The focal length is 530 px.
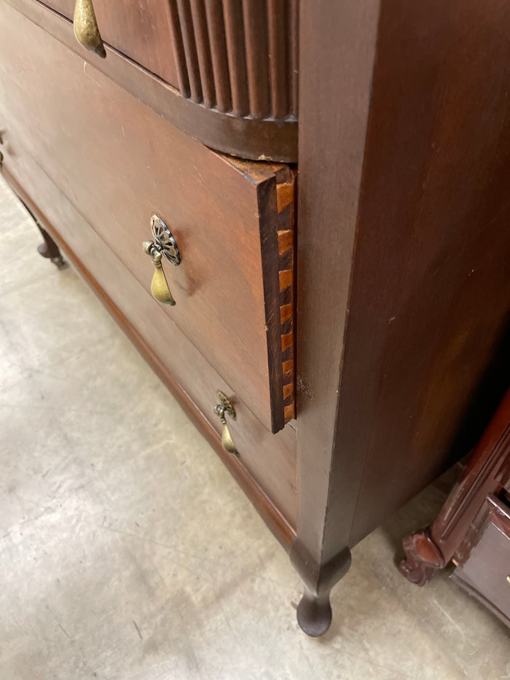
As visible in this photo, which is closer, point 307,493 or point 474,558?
point 307,493

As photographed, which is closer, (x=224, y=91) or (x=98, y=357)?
(x=224, y=91)

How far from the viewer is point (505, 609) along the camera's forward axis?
73 cm

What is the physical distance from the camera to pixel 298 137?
0.27 meters

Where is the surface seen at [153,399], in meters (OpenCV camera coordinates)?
(-0.23, 0.13, 1.20)

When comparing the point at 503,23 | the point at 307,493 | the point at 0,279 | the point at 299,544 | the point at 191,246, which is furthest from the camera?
the point at 0,279

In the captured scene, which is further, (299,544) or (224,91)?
(299,544)

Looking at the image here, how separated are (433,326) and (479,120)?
7.1 inches

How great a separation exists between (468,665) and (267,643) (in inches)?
12.0

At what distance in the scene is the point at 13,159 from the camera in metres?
0.99

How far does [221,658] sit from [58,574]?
332 mm

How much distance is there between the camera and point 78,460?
1.11m

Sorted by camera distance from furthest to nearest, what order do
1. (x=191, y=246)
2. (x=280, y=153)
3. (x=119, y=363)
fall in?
1. (x=119, y=363)
2. (x=191, y=246)
3. (x=280, y=153)

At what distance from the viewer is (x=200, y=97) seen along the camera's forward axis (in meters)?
0.28

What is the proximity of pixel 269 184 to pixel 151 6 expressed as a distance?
106mm

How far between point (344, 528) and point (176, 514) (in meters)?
0.47

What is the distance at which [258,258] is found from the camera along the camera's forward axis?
1.06ft

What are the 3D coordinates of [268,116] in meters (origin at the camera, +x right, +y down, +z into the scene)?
(0.01, -0.11, 0.27)

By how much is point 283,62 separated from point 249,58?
0.05 ft

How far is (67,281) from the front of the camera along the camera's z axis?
4.83 ft

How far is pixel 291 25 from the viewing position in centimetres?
23

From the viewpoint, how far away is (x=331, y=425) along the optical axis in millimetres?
425

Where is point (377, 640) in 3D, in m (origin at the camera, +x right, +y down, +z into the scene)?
(0.19, 0.47, 0.84)
